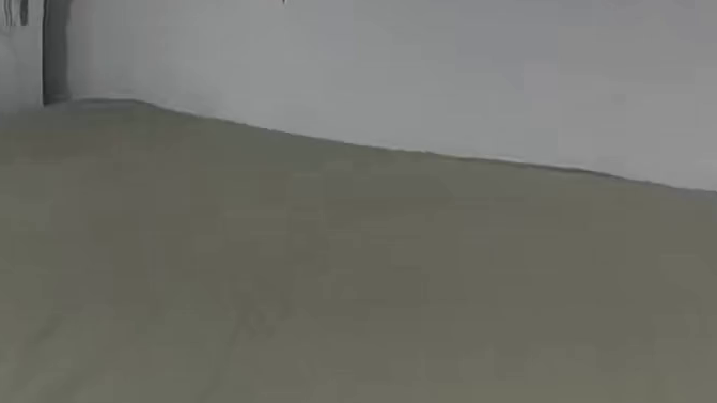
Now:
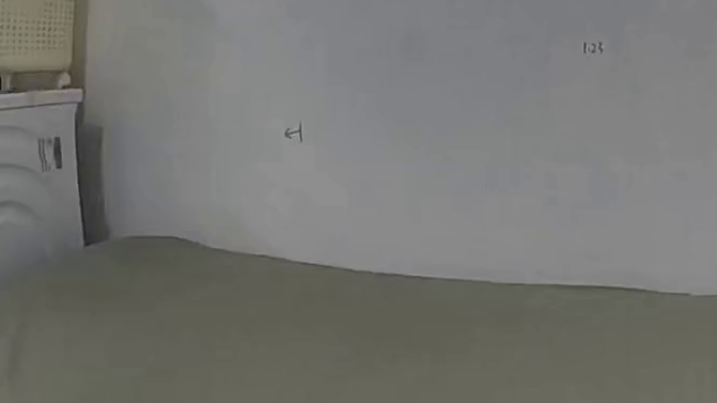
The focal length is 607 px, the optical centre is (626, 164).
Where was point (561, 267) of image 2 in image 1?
[544, 151]
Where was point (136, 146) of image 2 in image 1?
[105, 7]
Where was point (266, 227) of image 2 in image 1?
[236, 93]
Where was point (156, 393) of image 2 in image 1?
[114, 237]
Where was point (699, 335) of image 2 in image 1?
[690, 221]
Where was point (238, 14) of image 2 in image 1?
out of view
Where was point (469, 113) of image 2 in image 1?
out of view
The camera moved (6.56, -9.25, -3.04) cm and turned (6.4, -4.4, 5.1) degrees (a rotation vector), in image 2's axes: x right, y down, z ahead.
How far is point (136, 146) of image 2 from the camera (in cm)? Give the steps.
In image 1: (105, 7)
Lens distortion: too large to triangulate
Depth ≈ 118.1 cm
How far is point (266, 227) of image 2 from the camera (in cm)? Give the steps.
In image 1: (236, 93)
Lens distortion: too large to triangulate
Depth ≈ 120.2 cm
